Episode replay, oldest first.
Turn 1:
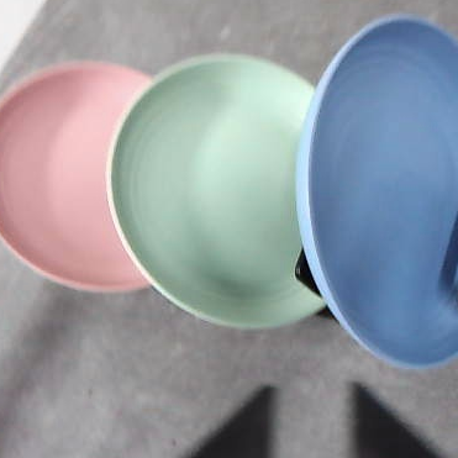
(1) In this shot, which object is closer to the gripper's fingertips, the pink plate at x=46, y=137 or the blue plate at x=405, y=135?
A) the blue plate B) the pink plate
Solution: A) the blue plate
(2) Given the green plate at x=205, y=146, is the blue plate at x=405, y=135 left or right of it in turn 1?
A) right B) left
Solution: A) right
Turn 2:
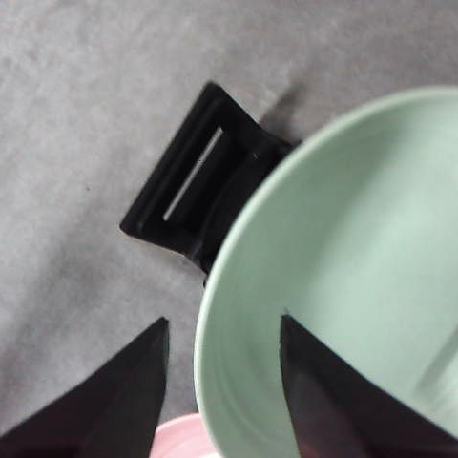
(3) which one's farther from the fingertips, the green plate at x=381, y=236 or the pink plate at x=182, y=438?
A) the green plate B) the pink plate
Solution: B) the pink plate
